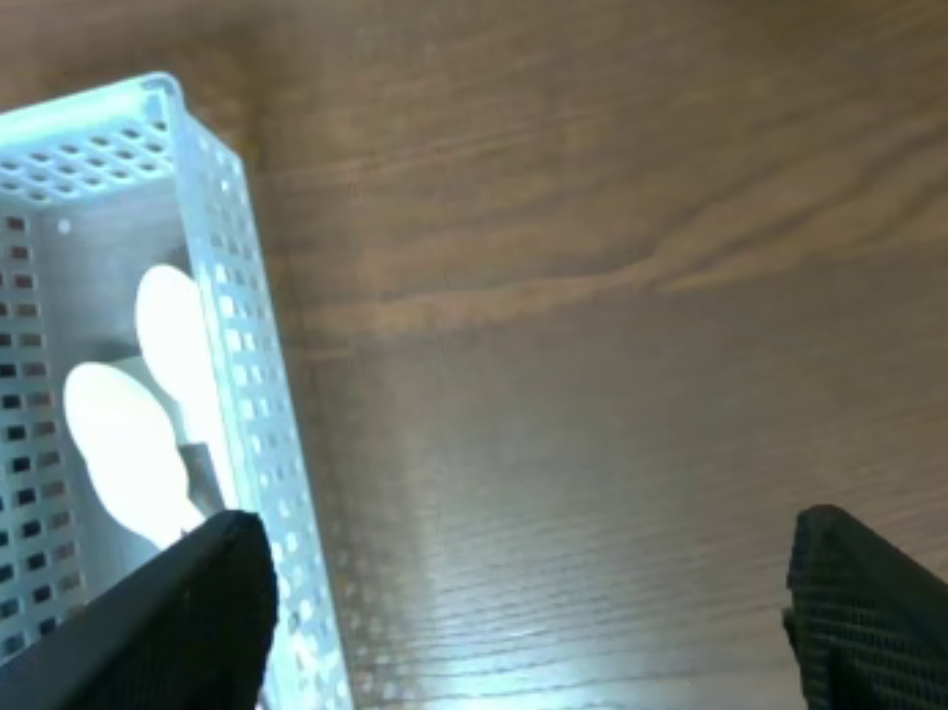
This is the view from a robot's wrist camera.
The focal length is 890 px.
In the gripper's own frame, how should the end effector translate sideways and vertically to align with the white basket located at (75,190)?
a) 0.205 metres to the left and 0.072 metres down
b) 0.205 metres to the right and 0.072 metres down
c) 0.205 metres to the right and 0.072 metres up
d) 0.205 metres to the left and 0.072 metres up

a) 0.205 metres to the left and 0.072 metres down

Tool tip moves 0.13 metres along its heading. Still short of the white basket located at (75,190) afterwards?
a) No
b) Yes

b) Yes

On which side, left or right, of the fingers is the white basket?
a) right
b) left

b) left

